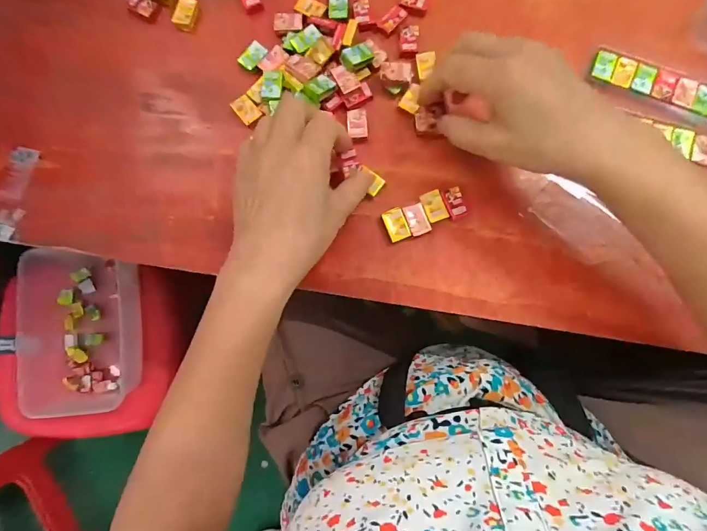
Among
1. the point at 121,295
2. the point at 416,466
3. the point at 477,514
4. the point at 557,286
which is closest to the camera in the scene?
the point at 477,514

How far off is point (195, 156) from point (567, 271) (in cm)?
32.7

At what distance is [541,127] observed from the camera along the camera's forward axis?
0.729ft

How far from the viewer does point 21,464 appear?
839 millimetres

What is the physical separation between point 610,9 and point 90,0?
47.3 centimetres

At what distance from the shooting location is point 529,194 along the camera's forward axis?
1.057ft

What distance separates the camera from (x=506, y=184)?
323 millimetres

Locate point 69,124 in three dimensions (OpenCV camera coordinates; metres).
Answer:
(-0.253, -0.126, 0.342)

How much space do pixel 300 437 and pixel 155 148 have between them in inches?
12.44

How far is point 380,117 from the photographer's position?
0.330 m

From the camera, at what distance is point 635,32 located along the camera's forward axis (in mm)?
332

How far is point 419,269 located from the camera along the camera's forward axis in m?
0.314

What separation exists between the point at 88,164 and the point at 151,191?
0.199 feet

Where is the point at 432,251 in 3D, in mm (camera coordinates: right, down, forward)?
(65, -12, 315)

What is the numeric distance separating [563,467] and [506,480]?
36 mm

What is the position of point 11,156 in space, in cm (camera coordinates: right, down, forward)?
(-29.7, -9.4, 33.3)

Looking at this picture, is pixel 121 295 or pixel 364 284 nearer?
pixel 364 284

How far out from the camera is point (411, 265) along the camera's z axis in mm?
315

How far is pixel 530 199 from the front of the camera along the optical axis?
321 mm

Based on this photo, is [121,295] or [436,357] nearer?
[436,357]

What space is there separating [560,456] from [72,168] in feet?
1.419

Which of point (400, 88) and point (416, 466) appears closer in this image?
point (416, 466)

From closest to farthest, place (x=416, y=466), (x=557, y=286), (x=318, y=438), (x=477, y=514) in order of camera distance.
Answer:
(x=477, y=514) < (x=416, y=466) < (x=557, y=286) < (x=318, y=438)
